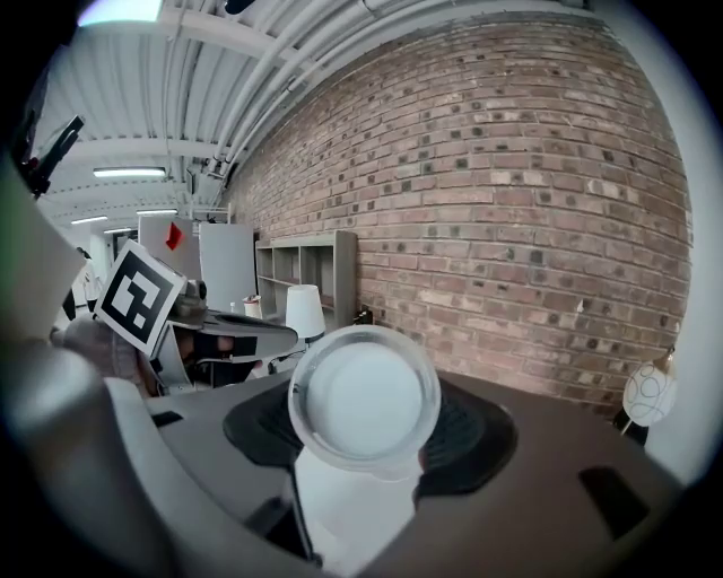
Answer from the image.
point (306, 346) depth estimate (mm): 660
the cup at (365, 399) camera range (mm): 72
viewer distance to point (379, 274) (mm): 714
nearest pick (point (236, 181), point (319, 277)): point (319, 277)
